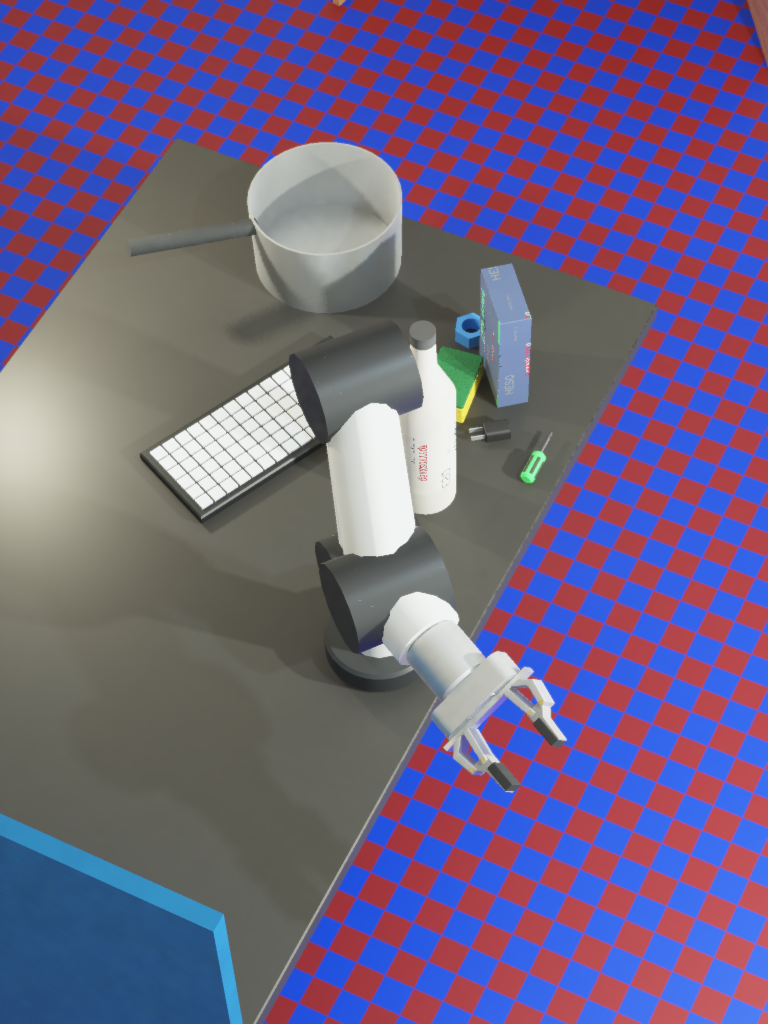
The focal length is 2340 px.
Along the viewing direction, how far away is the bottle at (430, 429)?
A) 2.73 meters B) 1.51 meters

A

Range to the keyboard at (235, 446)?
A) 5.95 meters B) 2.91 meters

B

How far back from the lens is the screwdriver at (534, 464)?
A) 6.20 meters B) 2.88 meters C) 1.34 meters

B

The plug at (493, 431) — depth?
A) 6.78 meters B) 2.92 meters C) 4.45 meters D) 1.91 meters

B

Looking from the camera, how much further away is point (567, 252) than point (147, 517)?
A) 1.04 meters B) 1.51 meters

A

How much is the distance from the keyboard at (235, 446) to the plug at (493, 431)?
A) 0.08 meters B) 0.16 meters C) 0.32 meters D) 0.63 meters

C

